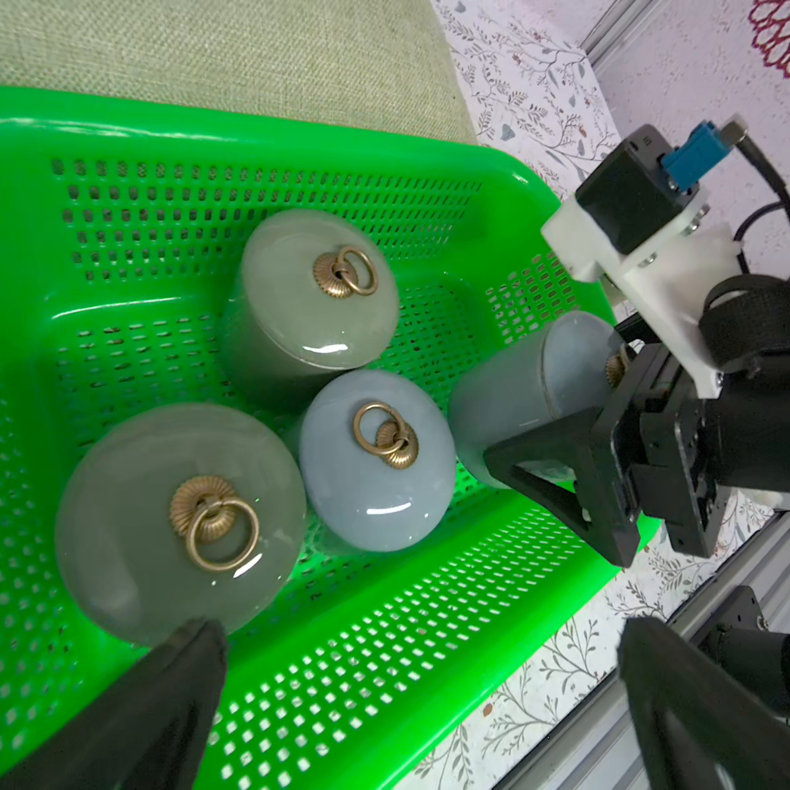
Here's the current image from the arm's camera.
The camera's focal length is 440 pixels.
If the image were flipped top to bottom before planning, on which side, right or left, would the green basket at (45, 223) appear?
left
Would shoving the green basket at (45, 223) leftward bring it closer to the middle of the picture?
no
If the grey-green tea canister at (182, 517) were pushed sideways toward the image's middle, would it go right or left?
right
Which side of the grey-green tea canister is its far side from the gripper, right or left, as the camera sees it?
left
